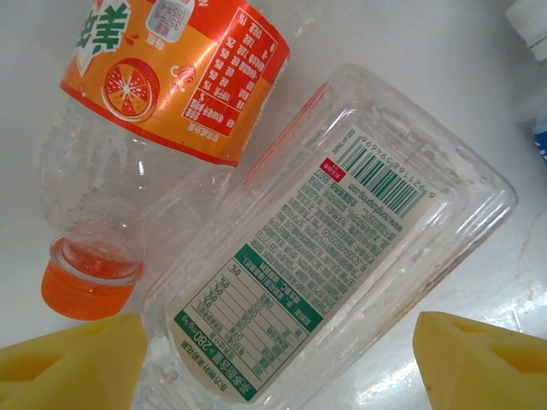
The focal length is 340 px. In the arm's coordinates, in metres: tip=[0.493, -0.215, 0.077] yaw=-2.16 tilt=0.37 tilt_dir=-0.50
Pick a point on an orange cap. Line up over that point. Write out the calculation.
Orange cap: at (85, 289)
Going straight down, the gripper lands at: (279, 329)
Error right in the picture ≈ -0.064 m
Error up in the picture ≈ 0.006 m
Picture right, in the arm's axes = (cos(yaw), sin(yaw)) = (cos(-2.16), sin(-2.16)) = (-0.556, -0.831)
Picture up, in the arm's axes = (-sin(yaw), cos(yaw)) = (0.831, -0.556)
Move = error right × picture right + error up × picture up = -0.064 × (-0.556, -0.831) + 0.006 × (0.831, -0.556) = (0.041, 0.050) m
Goal = tip + move = (0.493, -0.215) + (0.041, 0.050) = (0.534, -0.165) m
Distance to move = √(0.041² + 0.050²) = 0.065 m
Lined up to begin with (within 0.02 m)? 0.065 ≥ 0.02, so no
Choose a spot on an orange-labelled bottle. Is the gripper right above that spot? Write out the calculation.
Orange-labelled bottle: at (171, 77)
Going straight down, the gripper lands at: (279, 329)
Error right in the picture ≈ -0.025 m
Error up in the picture ≈ 0.068 m
Picture right, in the arm's axes = (cos(yaw), sin(yaw)) = (cos(-2.16), sin(-2.16)) = (-0.556, -0.831)
Picture up, in the arm's axes = (-sin(yaw), cos(yaw)) = (0.831, -0.556)
Move = error right × picture right + error up × picture up = -0.025 × (-0.556, -0.831) + 0.068 × (0.831, -0.556) = (0.070, -0.017) m
Goal = tip + move = (0.493, -0.215) + (0.070, -0.017) = (0.563, -0.232) m
Distance to move = √(0.070² + (-0.017)²) = 0.072 m
Lined up (within 0.02 m)? 0.072 ≥ 0.02, so no
